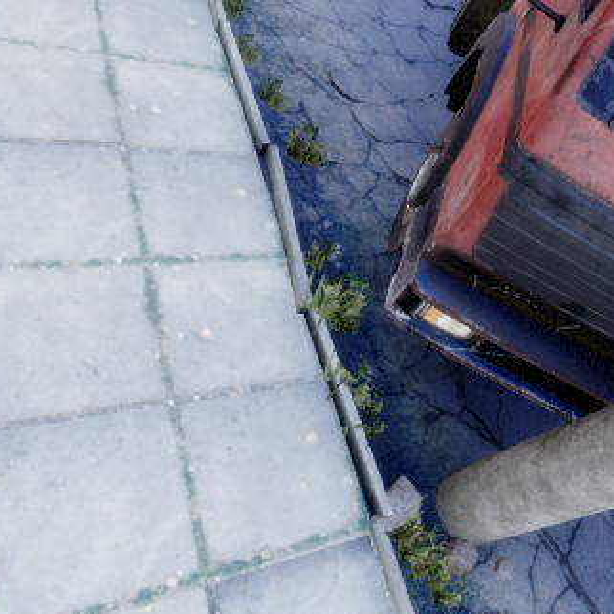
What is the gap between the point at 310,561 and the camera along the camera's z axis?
3529mm

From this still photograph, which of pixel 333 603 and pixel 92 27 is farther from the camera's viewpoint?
pixel 92 27

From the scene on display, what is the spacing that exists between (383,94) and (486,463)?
13.3ft

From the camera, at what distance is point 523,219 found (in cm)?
251

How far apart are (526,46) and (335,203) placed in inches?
93.0

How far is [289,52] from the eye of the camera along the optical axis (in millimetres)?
5991

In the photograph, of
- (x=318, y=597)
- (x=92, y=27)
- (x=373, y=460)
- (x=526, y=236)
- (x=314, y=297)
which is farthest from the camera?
(x=92, y=27)

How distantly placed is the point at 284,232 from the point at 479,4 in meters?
2.86

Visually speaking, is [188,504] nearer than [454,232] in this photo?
No

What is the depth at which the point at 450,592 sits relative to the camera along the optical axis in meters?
3.69

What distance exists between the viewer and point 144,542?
3380mm

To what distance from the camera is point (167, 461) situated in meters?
3.63

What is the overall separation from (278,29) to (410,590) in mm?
5164

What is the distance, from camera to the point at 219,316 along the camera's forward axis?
421cm

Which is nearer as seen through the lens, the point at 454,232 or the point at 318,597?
the point at 454,232

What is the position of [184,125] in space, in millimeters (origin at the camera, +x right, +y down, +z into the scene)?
(-919, -1447, 5025)

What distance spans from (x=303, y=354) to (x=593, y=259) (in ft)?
7.26

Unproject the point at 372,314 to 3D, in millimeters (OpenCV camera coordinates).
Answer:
(523, 51, 4621)

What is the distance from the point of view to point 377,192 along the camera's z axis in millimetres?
5361

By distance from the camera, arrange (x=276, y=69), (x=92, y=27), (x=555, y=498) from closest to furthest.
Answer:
(x=555, y=498)
(x=92, y=27)
(x=276, y=69)

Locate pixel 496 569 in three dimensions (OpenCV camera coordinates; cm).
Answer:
(124, 168, 383)

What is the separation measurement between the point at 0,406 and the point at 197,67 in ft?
10.7

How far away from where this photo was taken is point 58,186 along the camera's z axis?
14.3 ft
